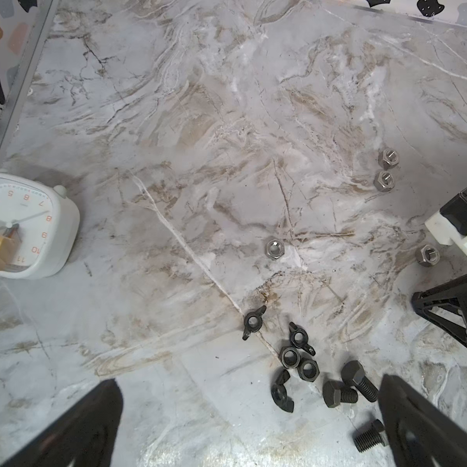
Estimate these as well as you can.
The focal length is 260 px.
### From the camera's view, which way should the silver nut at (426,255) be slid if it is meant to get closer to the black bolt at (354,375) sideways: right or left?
left

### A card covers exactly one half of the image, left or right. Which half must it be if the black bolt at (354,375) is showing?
left

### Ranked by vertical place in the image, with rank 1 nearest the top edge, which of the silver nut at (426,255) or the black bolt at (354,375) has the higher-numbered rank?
the black bolt

